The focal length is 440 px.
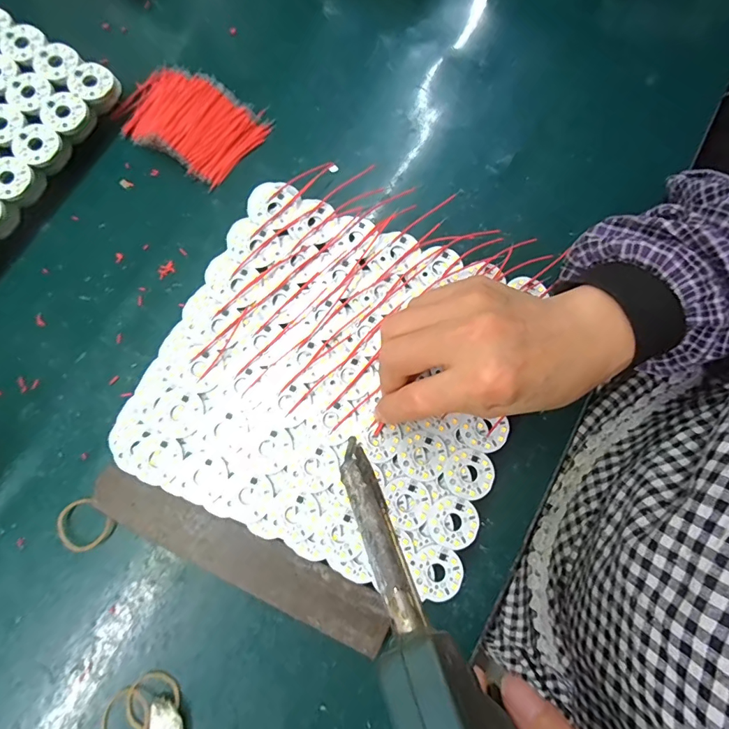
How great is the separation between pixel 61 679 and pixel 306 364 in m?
0.242

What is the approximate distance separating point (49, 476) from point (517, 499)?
12.34 inches

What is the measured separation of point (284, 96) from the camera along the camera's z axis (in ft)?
1.173

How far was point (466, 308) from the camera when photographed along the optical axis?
22.4cm

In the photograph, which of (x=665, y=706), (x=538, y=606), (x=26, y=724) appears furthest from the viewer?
(x=538, y=606)

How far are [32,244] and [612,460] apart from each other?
0.457 meters

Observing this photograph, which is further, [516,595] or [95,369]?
[516,595]

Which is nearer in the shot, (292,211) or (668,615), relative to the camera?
(668,615)

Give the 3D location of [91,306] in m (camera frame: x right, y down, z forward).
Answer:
(-0.197, -0.042, 0.321)

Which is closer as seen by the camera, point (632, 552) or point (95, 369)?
point (632, 552)

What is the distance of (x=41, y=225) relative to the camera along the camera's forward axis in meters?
0.334

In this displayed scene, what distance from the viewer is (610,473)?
316 millimetres

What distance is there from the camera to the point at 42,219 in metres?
0.334

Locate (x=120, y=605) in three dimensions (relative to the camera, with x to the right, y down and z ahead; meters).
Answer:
(-0.155, 0.152, 0.281)

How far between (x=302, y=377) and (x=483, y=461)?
128 millimetres

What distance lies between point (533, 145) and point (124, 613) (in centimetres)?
44.3

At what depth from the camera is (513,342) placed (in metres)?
0.215

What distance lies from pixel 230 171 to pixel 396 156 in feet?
0.426

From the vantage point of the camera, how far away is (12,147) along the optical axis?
0.312 m

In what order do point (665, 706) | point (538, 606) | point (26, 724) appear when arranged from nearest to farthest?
point (665, 706), point (26, 724), point (538, 606)

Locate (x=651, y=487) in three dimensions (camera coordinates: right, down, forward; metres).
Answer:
(0.155, 0.066, 0.239)

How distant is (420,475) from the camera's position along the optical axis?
0.278 m

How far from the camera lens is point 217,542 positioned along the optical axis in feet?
0.905
